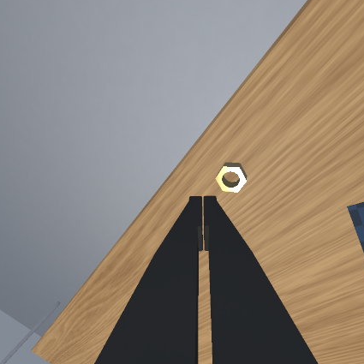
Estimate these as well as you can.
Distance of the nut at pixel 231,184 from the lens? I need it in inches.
5.3 inches
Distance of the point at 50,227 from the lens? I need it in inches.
70.9 inches
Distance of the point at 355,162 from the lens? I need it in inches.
4.0 inches
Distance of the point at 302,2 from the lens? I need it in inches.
24.3 inches
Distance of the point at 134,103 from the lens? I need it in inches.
40.5 inches
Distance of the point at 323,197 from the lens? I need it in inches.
4.6 inches
